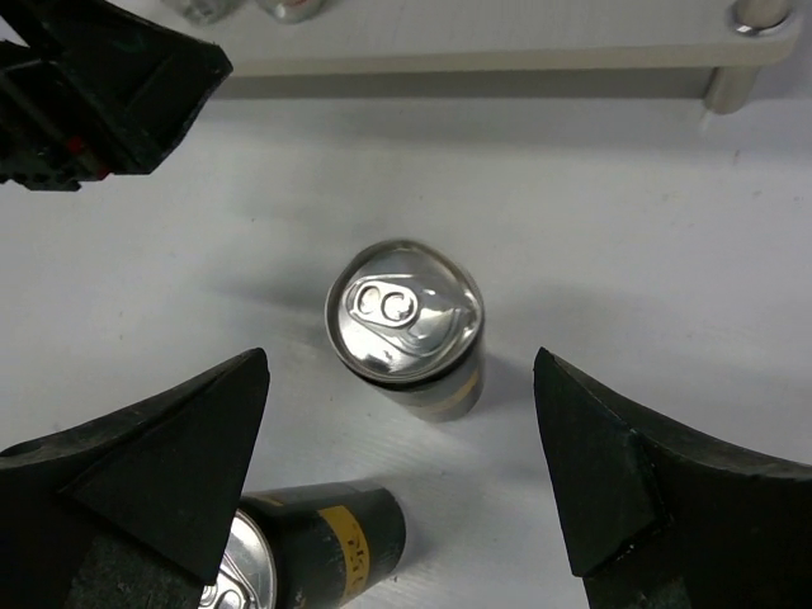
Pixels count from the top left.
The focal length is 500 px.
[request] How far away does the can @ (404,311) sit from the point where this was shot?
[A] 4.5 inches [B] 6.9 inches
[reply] B
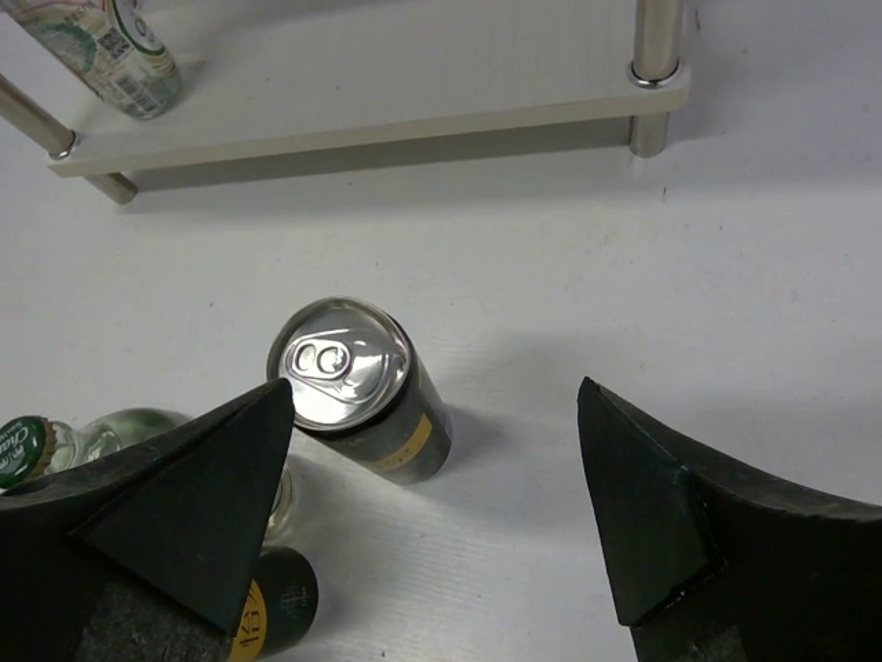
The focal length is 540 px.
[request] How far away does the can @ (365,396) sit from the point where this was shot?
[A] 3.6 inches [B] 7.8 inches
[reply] B
